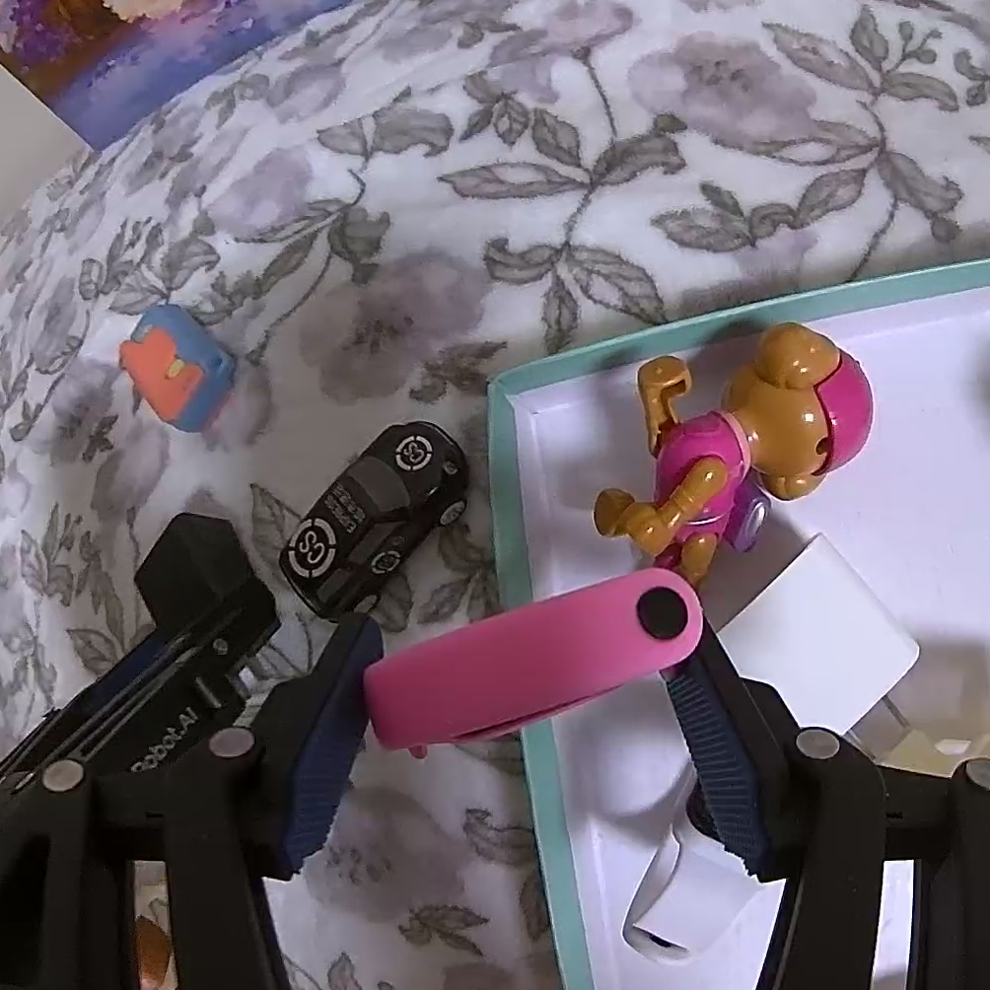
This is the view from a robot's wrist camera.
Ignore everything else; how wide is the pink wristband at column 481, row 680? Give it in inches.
~0.6 inches.
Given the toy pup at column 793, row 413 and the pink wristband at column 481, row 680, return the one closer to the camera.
The pink wristband.
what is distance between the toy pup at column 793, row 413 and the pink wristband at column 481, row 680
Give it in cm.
~9.5 centimetres.
